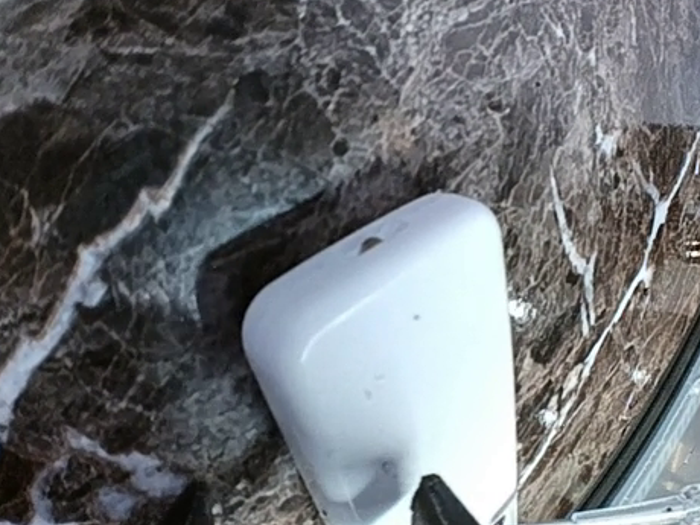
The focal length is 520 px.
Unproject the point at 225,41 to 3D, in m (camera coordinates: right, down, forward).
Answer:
(-0.020, -0.035, 0.077)

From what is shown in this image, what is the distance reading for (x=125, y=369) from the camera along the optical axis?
8.0 centimetres

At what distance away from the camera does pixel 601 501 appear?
0.843ft

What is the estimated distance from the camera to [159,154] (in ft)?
0.25

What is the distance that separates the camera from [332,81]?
3.56 inches

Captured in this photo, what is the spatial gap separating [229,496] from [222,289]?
0.05 metres

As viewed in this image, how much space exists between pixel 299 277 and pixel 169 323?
0.02 meters

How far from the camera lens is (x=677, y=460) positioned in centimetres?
35.7

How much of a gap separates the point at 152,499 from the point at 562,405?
148mm

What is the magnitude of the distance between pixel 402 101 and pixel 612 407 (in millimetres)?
190

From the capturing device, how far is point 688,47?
7.69 inches

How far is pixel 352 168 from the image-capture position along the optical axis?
3.84 inches

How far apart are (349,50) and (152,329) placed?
6.1 cm

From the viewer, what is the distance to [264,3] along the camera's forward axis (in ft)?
0.26

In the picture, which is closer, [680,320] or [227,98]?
[227,98]

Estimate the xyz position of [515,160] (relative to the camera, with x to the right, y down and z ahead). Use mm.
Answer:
(42, -25, 127)

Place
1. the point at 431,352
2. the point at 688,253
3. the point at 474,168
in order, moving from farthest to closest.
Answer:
the point at 688,253 > the point at 474,168 > the point at 431,352

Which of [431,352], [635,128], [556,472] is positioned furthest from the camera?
[556,472]

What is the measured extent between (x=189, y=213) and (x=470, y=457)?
3.30 inches

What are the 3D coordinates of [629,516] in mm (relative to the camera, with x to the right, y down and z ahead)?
(80, 72, 123)

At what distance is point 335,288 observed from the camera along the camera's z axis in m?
0.08

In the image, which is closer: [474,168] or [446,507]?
[446,507]

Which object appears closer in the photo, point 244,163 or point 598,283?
point 244,163
